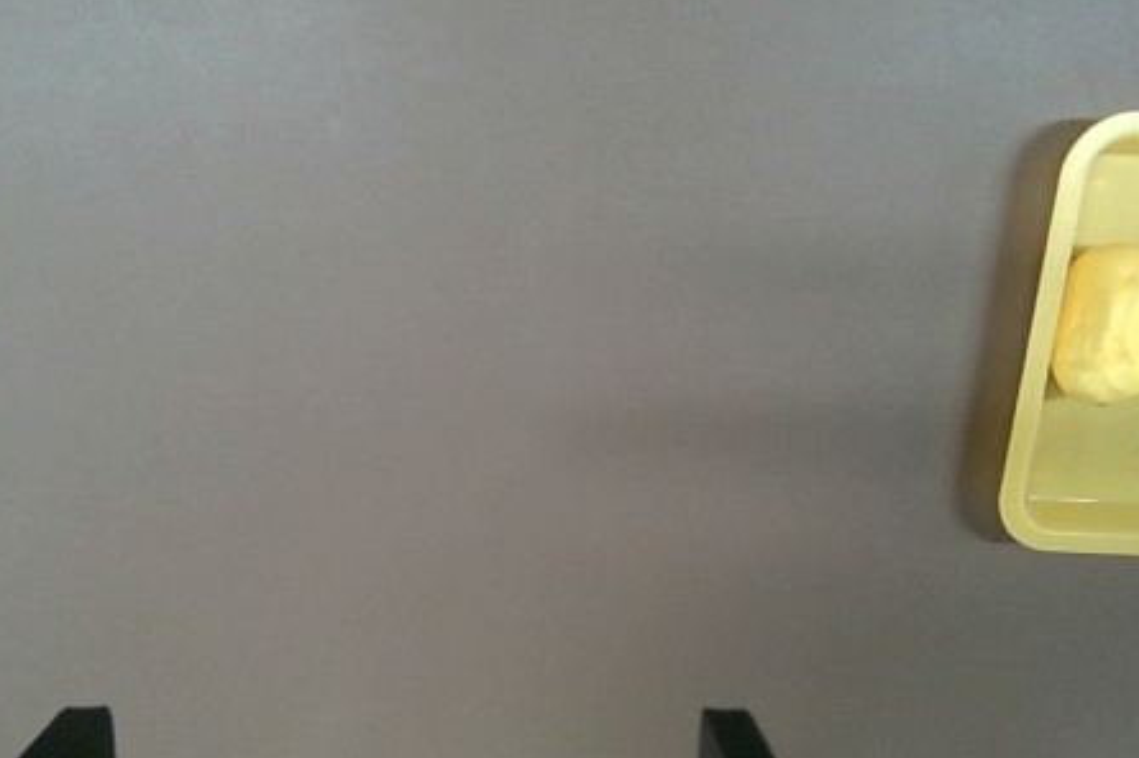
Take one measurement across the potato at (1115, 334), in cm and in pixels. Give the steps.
Physical size ≈ 9.1 cm
Edge pixels: (1100, 402), (1136, 247)
Size in pixels = sqrt((1136 - 1100)^2 + (402 - 247)^2) = 159 px
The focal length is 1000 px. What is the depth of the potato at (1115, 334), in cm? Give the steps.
Distance from the camera = focal length * physical size / size in pixels = 1000 * 9.1 / 159 = 57.2 cm
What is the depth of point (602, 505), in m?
0.643
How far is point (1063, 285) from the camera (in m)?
0.575
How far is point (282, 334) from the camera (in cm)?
62.6
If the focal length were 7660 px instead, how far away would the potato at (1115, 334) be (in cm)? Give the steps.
Distance from the camera = focal length * physical size / size in pixels = 7660 * 9.1 / 159 = 438.4 cm
